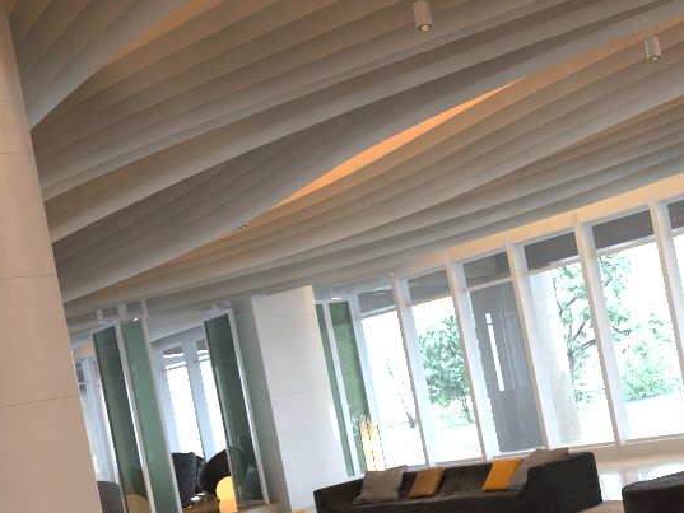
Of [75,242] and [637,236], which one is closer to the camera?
[75,242]

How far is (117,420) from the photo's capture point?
694 inches

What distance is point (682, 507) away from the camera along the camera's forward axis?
365 inches

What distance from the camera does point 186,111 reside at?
757cm

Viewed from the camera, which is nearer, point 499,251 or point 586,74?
point 586,74

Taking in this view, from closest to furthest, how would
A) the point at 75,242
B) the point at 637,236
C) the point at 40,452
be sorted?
the point at 40,452, the point at 75,242, the point at 637,236

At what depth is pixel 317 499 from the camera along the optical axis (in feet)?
44.9

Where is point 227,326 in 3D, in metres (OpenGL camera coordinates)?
(-1.84, -1.15, -18.70)

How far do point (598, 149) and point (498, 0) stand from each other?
5.87 metres

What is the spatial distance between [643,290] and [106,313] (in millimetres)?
8386

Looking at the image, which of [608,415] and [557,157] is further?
[608,415]

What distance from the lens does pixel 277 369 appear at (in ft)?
60.7

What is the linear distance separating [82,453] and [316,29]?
2.69 m

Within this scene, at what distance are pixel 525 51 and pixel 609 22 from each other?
0.67 meters

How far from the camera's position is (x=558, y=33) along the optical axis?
22.3 feet

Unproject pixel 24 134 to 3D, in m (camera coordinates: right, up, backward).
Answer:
(-1.59, 0.60, -6.08)

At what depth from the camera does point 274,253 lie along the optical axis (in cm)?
1452

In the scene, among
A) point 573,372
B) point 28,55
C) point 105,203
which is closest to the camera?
point 28,55

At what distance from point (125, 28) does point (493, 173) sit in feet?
20.1

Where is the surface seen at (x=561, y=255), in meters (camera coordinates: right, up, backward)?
(3.30, 0.04, -16.93)

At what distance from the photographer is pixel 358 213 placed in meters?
13.2

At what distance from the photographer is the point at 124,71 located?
7.44 meters

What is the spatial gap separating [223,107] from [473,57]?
1596 millimetres
